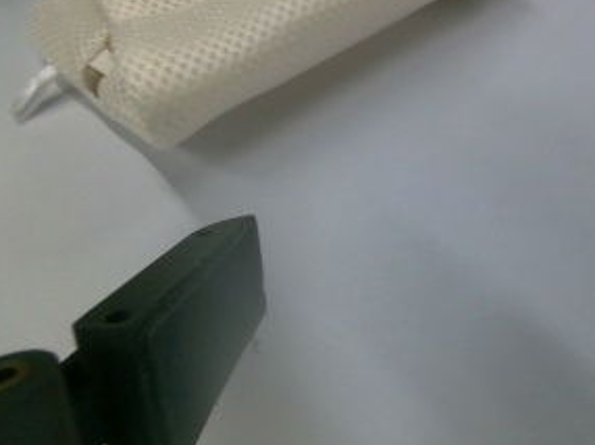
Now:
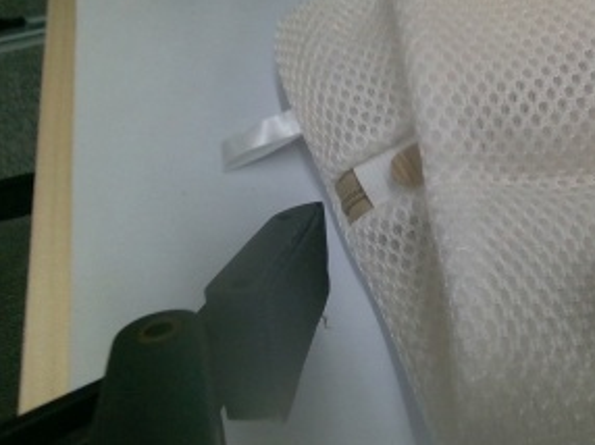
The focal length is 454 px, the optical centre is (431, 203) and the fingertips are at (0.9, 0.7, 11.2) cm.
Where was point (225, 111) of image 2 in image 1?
[8, 94]
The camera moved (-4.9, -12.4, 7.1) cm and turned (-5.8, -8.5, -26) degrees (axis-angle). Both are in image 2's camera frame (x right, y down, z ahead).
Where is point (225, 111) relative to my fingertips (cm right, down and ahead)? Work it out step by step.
Same point in image 1: (8, 94)
Lens distortion: small
With the camera's turn undone = (8, 94) rotated by (5.8, 8.5, 26) degrees = (192, -92)
Disparity in y = -92 - 111 = -203 px
Pixels from centre = -92 - 203 = -295 px
Depth = (focal length * move down - pixels from centre * move ahead) / disparity = (454 * (-12.4) - (-295) * 7.1) / (-203) = (-5629.6 - (-2094.5)) / (-203) = -3535.1 / (-203) = 17.4 cm
Right of the camera = (x - centre x) * depth / focal length = (225 - 431) * 17.4 / 454 = -7.9 cm
Down from the camera = (y - centre y) * depth / focal length = (111 - 203) * 17.4 / 454 = -3.5 cm
Offset = (right, down, depth) - fingertips = (-7.9, -3.5, 17.4) - (0.9, 0.7, 11.2) = (-8.8, -4.2, 6.2) cm
Between the fingers? no
